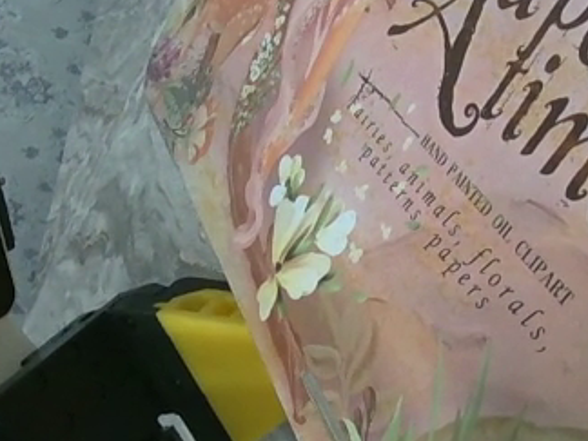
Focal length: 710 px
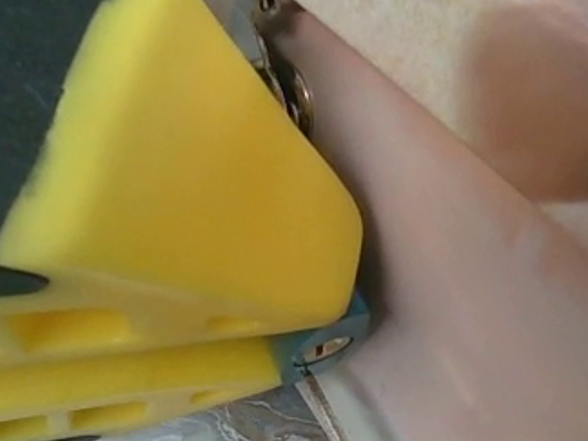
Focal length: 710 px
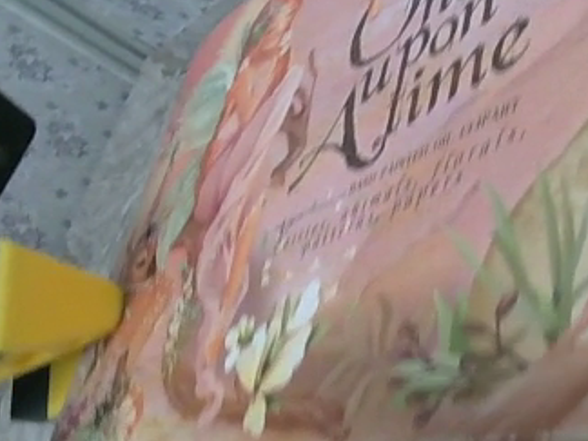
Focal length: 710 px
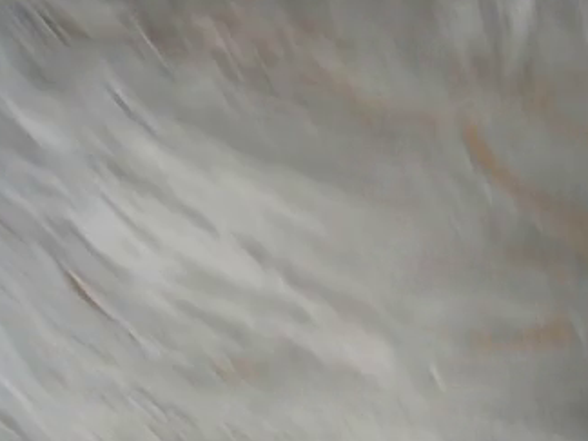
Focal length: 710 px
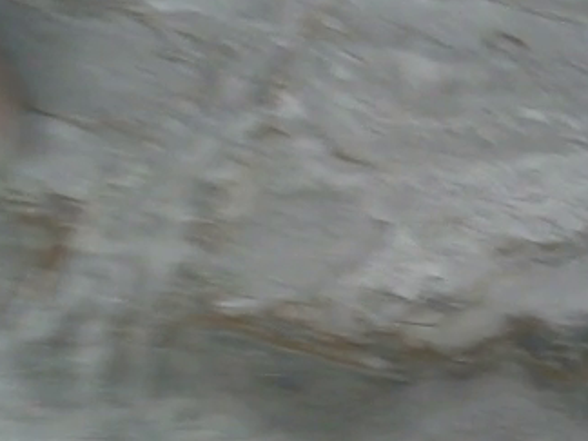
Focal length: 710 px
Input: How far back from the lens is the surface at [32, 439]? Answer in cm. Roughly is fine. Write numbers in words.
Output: twenty centimetres
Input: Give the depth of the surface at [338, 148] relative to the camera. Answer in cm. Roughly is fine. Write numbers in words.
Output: twenty-five centimetres
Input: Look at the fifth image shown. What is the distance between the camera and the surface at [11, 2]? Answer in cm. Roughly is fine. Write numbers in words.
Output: thirty centimetres
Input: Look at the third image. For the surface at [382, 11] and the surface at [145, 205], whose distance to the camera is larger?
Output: the surface at [145, 205]
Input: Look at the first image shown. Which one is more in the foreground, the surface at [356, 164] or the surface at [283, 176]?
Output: the surface at [356, 164]
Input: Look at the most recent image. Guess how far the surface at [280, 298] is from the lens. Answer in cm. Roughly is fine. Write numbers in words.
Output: twenty-two centimetres
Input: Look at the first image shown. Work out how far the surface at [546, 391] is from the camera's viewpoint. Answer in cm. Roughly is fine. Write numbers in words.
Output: nine centimetres
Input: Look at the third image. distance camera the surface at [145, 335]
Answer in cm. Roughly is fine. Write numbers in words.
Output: twenty centimetres
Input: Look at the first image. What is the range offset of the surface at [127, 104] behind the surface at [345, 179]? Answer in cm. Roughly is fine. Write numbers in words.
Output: thirty-nine centimetres
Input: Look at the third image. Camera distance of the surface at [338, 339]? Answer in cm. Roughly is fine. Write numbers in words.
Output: twelve centimetres
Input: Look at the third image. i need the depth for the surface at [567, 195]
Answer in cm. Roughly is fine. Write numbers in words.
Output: nine centimetres
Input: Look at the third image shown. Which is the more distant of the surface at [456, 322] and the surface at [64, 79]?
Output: the surface at [64, 79]
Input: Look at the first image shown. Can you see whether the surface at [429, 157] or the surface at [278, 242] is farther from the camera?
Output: the surface at [278, 242]
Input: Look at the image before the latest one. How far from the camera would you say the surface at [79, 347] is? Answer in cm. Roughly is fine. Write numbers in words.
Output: twenty-two centimetres
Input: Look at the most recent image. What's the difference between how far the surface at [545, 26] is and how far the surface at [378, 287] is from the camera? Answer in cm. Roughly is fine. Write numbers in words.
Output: six centimetres
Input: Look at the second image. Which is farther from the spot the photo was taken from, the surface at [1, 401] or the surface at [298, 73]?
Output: the surface at [298, 73]
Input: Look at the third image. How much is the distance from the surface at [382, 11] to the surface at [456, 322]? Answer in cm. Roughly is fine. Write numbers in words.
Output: nine centimetres
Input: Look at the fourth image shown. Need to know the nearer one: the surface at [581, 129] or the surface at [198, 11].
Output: the surface at [581, 129]
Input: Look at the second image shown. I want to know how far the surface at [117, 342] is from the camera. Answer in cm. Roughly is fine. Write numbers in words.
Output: eight centimetres
